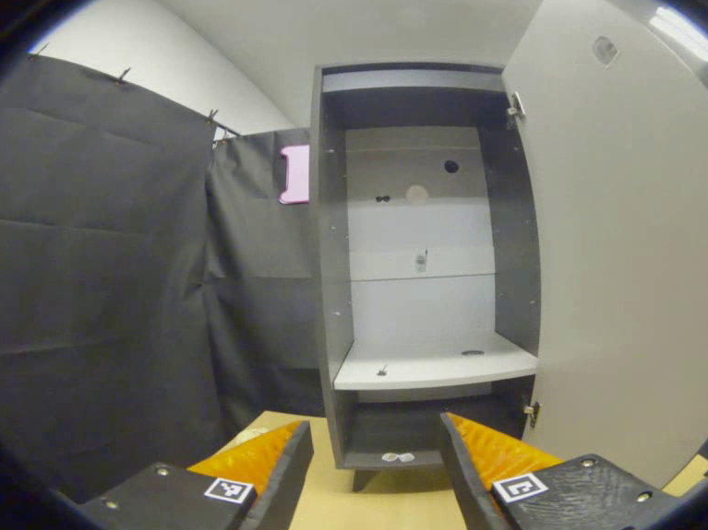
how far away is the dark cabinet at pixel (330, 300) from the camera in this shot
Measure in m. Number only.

0.518

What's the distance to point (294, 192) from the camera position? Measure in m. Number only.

1.264

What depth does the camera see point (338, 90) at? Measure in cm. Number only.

49.8

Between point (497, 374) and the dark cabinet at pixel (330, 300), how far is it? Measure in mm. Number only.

324

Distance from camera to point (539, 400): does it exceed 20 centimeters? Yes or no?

yes

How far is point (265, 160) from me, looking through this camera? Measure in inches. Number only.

49.8

